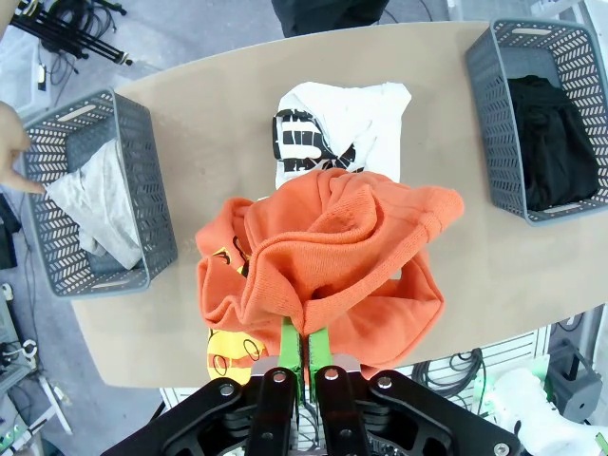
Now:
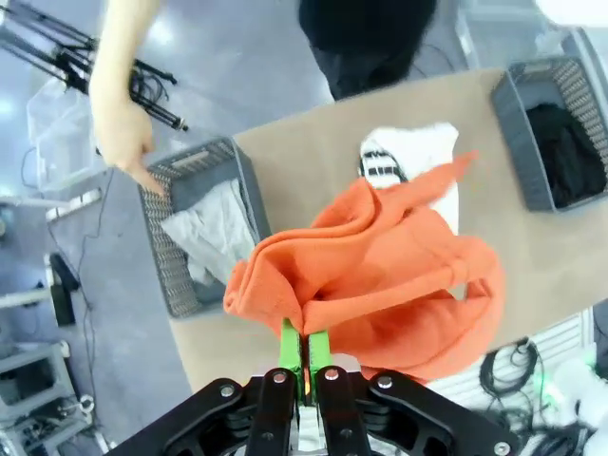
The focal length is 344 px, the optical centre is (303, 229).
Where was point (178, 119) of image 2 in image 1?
[121, 53]
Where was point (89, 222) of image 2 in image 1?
hidden
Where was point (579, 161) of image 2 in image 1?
[567, 156]
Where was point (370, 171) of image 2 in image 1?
[285, 136]
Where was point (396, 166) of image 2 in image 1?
[319, 133]
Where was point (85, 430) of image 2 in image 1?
[30, 375]
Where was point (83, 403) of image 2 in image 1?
[25, 348]
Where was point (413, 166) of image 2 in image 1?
[343, 135]
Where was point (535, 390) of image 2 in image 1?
[474, 395]
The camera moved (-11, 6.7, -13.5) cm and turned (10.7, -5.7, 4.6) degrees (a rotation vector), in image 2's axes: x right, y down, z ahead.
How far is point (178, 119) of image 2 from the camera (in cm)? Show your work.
In image 1: (121, 53)
Lens distortion: too large to triangulate
Depth by eye ≈ 156.4 cm
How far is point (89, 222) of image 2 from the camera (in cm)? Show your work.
In image 1: hidden, so can't triangulate
Depth by eye ≈ 177.5 cm
